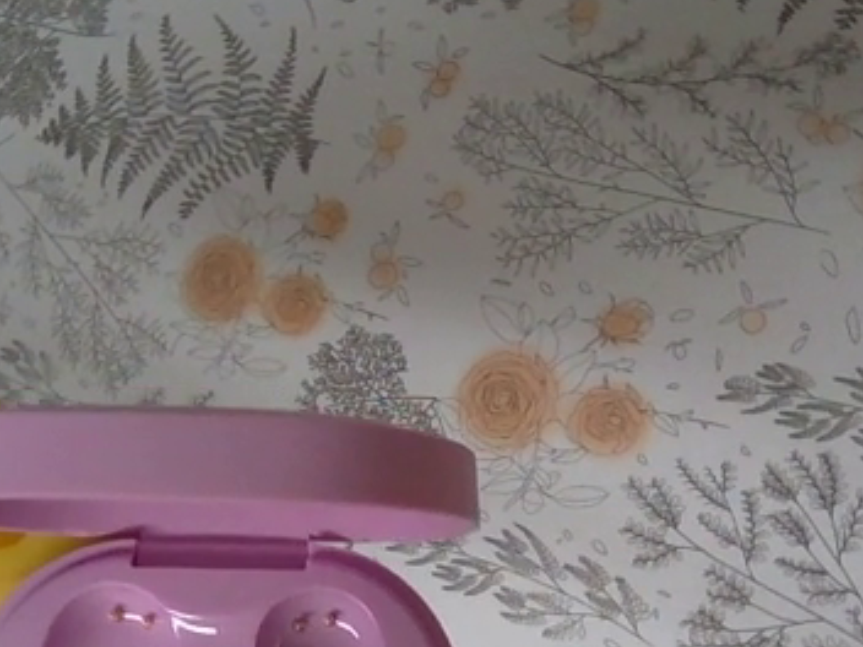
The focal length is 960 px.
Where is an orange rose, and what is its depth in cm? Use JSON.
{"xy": [511, 388], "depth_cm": 38.4}
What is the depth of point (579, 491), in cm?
37.0
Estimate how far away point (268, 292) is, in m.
0.426
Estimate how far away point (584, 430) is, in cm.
37.3
